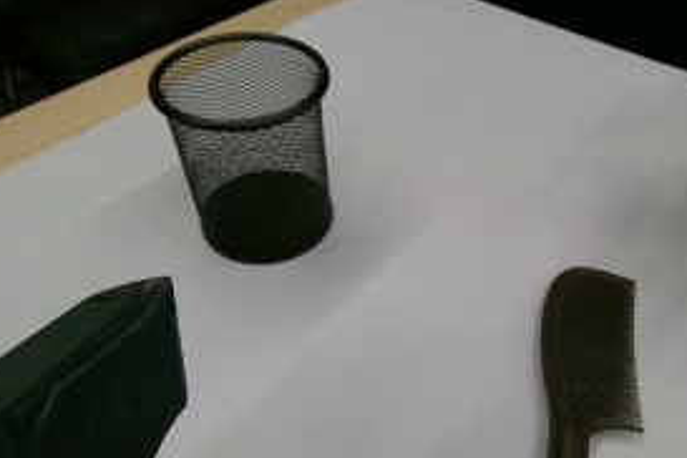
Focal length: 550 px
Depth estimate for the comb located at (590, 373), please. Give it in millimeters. 281 millimeters, roughly.
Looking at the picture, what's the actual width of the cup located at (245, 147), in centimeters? Approximately 7.4 centimeters.
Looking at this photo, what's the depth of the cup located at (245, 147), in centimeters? 26.3 centimeters, roughly.
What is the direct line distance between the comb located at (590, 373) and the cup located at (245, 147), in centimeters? Straight line: 20.6 centimeters.
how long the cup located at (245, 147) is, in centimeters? Probably 12.6 centimeters.
